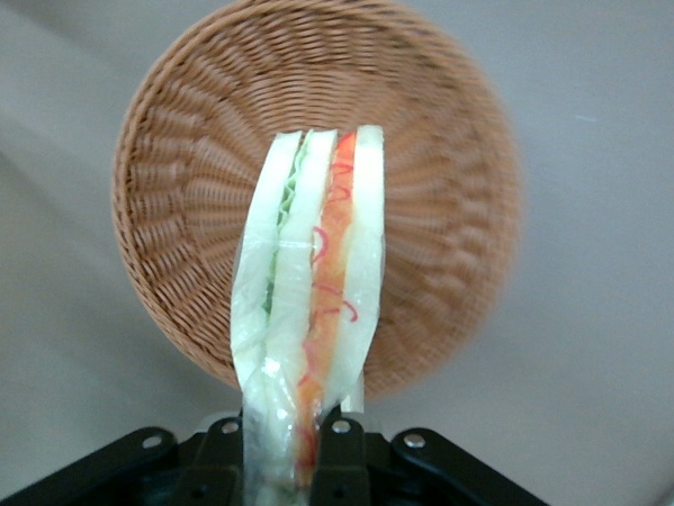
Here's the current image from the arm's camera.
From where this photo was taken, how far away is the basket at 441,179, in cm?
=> about 33 centimeters
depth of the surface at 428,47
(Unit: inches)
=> about 11 inches
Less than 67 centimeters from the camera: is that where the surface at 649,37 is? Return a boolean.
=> true
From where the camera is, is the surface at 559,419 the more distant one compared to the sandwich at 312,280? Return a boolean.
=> true
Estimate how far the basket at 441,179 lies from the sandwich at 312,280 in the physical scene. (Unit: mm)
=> about 219 millimeters
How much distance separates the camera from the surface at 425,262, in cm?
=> about 34 centimeters
